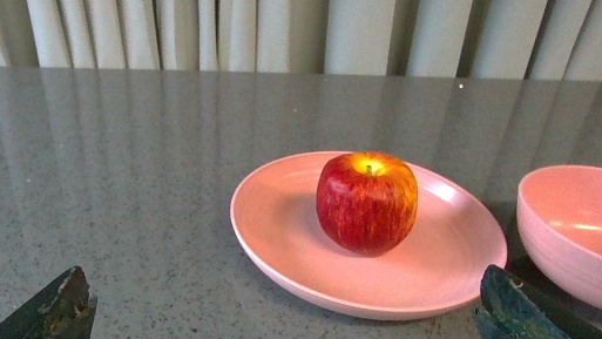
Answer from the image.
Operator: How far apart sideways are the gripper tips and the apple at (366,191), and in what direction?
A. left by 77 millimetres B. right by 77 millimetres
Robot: B
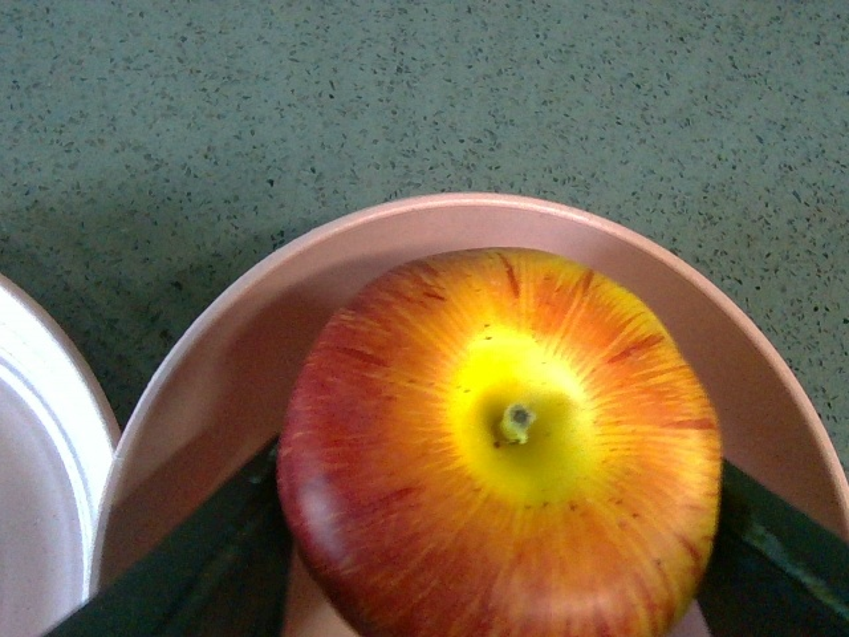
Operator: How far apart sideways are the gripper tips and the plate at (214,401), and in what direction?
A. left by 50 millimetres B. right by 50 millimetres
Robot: A
